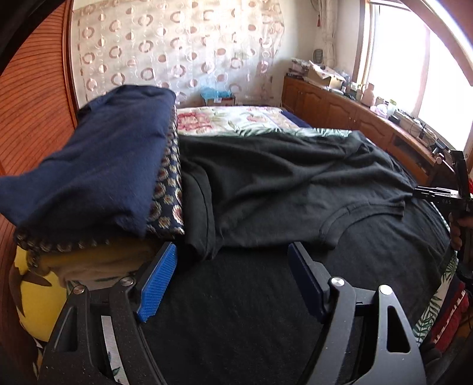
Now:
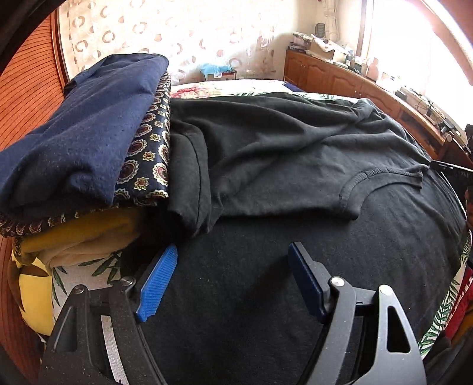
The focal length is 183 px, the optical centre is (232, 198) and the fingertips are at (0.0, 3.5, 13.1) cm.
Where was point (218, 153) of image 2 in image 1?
[220, 193]
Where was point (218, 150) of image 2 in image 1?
[220, 190]
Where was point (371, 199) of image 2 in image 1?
[350, 230]
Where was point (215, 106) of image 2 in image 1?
[217, 148]
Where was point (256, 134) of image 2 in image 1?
[252, 176]
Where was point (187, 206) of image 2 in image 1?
[199, 240]
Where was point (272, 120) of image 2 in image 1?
[265, 163]
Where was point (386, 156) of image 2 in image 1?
[369, 188]
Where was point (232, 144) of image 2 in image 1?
[231, 185]
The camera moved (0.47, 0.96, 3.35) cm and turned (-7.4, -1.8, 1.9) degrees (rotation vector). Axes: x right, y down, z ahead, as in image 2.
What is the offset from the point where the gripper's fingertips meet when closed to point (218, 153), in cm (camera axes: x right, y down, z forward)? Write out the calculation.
Same point in image 1: (220, 193)
Lens distortion: too large to triangulate
Depth ~ 15.8 cm
Right of the camera = (x - centre x) * depth / focal length = (218 - 232) * 15.8 / 183 = -1.2 cm
Down from the camera = (y - centre y) * depth / focal length = (153 - 198) * 15.8 / 183 = -3.9 cm
Offset = (right, down, depth) - fingertips = (-1.2, -3.9, 15.8) - (0.0, 3.5, 13.1) = (-1.2, -7.4, 2.7) cm
Would closing now pinch that exact spot? no
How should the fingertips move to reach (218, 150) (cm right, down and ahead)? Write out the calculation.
Same point in image 1: (220, 190)
Lens distortion: too large to triangulate
Depth ~ 16.0 cm
Right of the camera ~ -1.2 cm
Down from the camera ~ -4.4 cm
Offset = (right, down, depth) - fingertips = (-1.2, -4.4, 16.0) - (0.0, 3.5, 13.1) = (-1.2, -7.9, 2.9) cm
Would closing now pinch that exact spot? no
